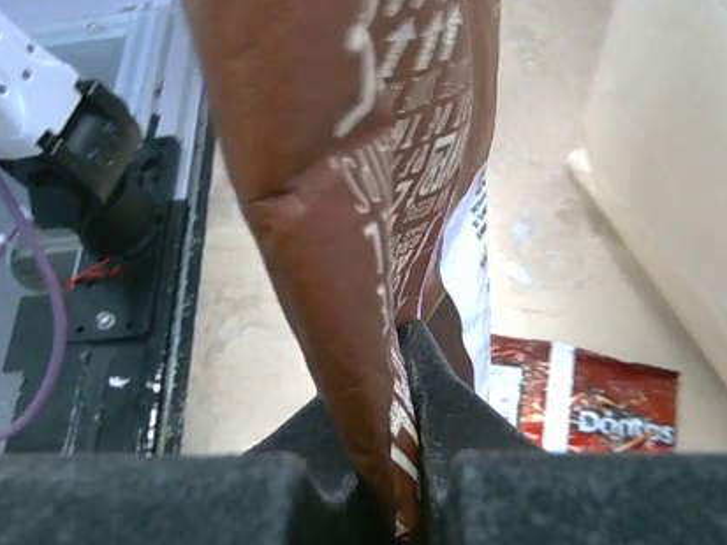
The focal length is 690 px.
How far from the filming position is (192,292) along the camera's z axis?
559mm

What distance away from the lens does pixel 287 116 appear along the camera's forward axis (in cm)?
6.3

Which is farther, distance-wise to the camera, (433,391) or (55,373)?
(55,373)

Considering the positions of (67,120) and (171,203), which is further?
(171,203)

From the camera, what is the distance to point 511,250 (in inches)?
20.59

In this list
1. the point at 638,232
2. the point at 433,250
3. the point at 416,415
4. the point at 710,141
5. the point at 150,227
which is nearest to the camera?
the point at 416,415

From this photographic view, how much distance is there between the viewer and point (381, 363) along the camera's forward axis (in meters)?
0.079

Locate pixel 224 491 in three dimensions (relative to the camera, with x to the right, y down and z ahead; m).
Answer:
(-0.007, 0.011, 0.034)

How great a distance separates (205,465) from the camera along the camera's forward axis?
35 millimetres

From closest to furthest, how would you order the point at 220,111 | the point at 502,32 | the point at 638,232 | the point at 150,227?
the point at 220,111
the point at 638,232
the point at 150,227
the point at 502,32

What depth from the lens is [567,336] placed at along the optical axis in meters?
0.481

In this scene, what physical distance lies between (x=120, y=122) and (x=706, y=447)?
45.0cm

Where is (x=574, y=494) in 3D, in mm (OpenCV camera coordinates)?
(10, 11, 33)

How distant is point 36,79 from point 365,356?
0.440m

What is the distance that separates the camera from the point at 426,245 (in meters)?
0.129

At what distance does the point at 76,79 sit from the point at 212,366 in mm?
221

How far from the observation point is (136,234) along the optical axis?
56.6cm

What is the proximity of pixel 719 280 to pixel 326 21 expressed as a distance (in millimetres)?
395

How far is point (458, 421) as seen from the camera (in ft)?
0.293

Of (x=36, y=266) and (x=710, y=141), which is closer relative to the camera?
(x=710, y=141)

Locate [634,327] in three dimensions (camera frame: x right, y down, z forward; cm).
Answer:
(19.0, 3.9, 47.4)

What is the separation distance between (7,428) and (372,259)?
0.518 meters

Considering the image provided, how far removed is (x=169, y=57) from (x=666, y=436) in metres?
0.573
